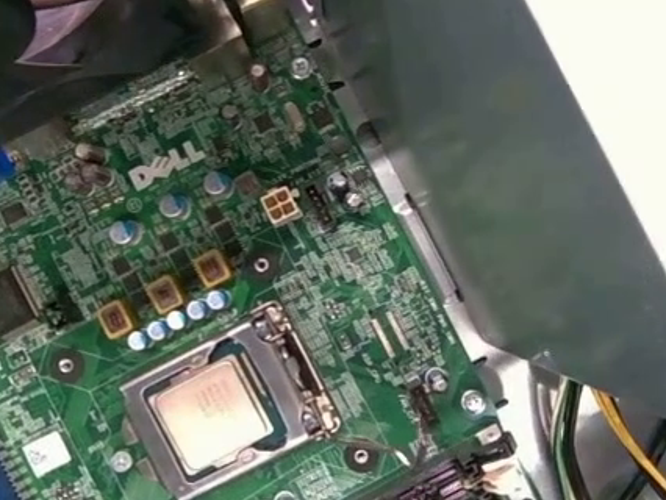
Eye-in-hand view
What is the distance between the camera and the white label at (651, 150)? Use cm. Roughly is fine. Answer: Around 8 cm.
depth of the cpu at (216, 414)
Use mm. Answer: Around 210 mm.
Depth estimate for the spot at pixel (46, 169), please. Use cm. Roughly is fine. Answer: Around 22 cm.
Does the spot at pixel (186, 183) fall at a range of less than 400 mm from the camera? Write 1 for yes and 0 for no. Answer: 1
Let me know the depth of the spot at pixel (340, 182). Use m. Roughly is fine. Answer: Around 0.21 m.
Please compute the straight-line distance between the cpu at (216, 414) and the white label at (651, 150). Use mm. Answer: Around 169 mm.
